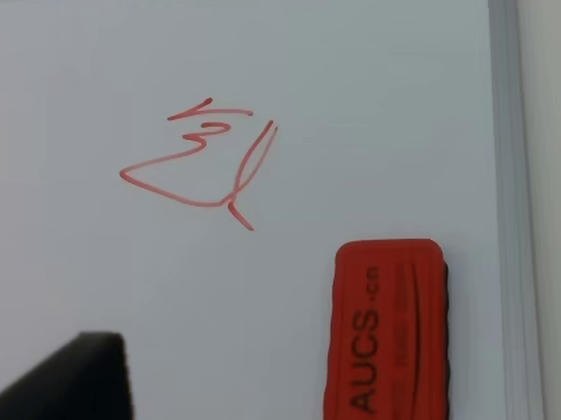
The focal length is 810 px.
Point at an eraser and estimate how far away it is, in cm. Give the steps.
Location: (384, 350)
Edges: (328, 354), (447, 354)
Size in the image = 447 − 328 = 119 px
Actual size ≈ 5.8 cm
Distance from the camera = focal length × actual size ÷ size in the image = 810 × 5.8 ÷ 119 = 39.5 cm
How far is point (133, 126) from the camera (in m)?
0.52
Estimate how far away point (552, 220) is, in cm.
44.2
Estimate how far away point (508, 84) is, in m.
0.49
